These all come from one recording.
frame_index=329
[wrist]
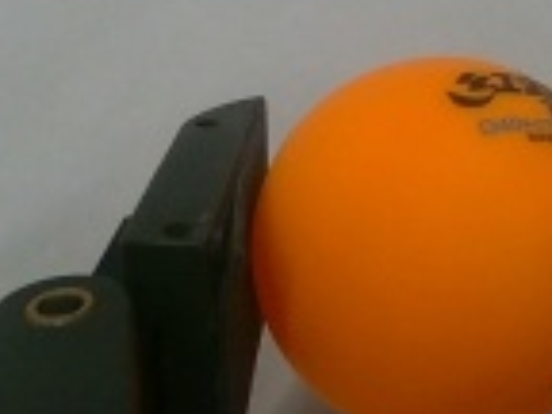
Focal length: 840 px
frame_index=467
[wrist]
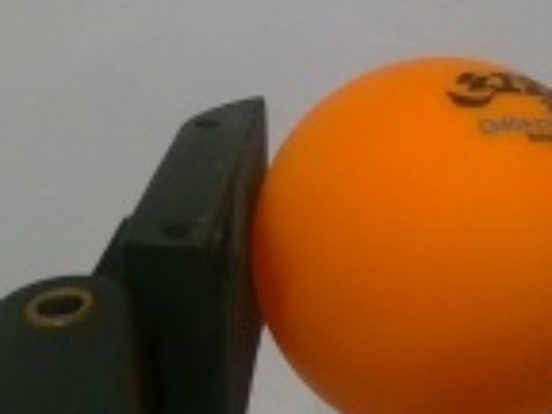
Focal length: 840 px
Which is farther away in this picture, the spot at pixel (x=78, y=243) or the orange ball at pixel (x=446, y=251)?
spot at pixel (x=78, y=243)
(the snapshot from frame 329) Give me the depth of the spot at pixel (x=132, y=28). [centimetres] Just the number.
15.3
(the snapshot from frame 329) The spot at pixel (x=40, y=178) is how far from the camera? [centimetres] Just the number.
14.1
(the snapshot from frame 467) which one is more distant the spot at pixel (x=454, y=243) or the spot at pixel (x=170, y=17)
spot at pixel (x=170, y=17)
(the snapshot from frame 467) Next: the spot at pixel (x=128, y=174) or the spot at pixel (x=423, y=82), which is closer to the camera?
spot at pixel (x=423, y=82)
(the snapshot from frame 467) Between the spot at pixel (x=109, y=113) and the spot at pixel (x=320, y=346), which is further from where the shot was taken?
spot at pixel (x=109, y=113)
